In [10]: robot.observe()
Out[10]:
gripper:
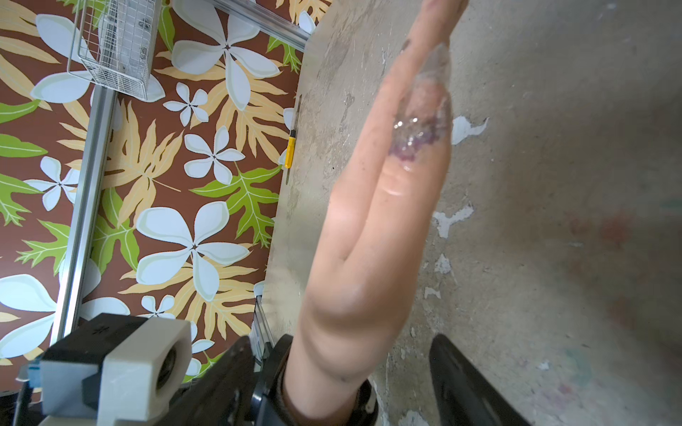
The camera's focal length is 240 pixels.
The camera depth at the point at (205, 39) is 618 millimeters.
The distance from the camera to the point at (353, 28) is 395 millimeters.
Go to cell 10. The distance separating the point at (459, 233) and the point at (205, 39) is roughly 755 millimeters.
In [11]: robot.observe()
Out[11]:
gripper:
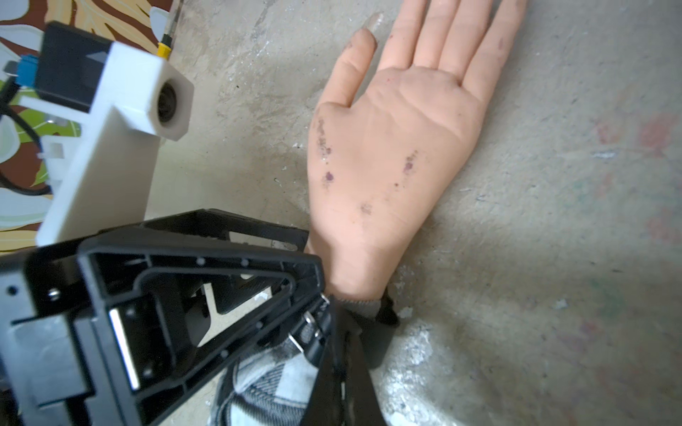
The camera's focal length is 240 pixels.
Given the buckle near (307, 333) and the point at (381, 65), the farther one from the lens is the point at (381, 65).
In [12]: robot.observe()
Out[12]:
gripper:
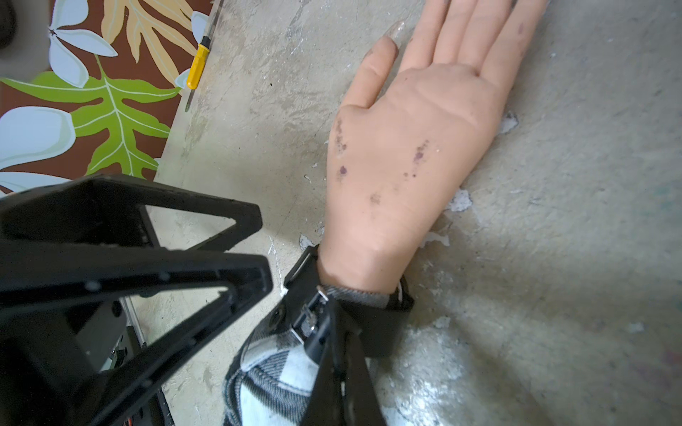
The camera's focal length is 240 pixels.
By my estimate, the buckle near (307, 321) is 103 millimeters from the camera.
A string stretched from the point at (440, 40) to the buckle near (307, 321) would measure 150 millimeters.
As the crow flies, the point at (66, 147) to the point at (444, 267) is 640 millimeters.
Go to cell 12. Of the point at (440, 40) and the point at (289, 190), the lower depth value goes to the point at (440, 40).
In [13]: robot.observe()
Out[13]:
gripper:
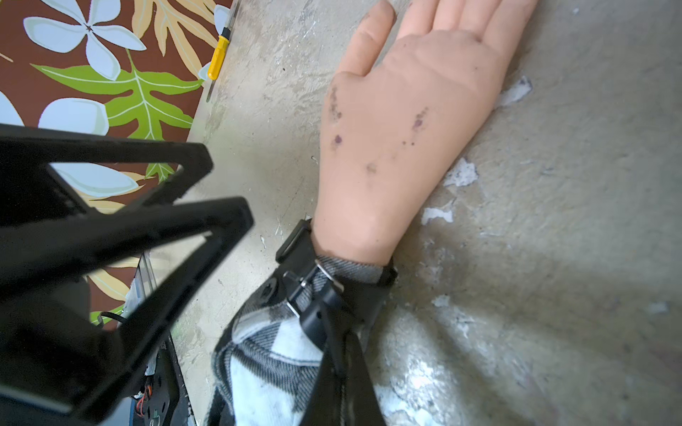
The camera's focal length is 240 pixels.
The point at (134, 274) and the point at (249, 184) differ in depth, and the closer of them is the point at (249, 184).
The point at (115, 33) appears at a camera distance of 444 millimeters.
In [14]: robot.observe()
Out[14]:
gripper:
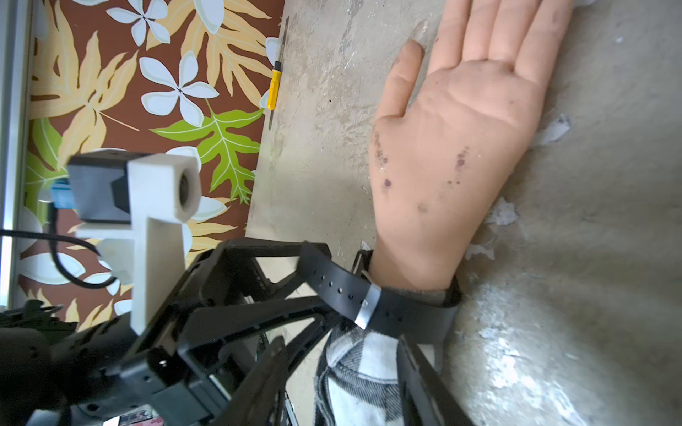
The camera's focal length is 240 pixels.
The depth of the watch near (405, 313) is 114 millimeters.
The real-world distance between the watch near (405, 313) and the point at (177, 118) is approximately 635 millimeters.
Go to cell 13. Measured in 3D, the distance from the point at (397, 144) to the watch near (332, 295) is 64 millimeters.
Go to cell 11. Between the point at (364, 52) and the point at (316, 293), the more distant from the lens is the point at (364, 52).
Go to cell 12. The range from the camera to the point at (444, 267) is 126 millimeters.
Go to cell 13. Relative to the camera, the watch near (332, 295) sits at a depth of 97 millimeters.
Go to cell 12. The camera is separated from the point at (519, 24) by 105 millimeters.
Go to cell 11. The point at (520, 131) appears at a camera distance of 117 millimeters.
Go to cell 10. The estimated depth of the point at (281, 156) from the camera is 735 millimeters.
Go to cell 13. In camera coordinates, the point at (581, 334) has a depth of 84 millimeters.
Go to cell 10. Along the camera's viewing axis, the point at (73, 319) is 532 millimeters out.
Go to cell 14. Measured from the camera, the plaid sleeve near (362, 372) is 123 millimeters away.
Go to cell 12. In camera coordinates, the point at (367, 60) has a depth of 148 millimeters.
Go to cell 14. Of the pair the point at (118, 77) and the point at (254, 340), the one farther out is the point at (118, 77).
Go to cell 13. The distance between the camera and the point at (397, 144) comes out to 102 millimeters.
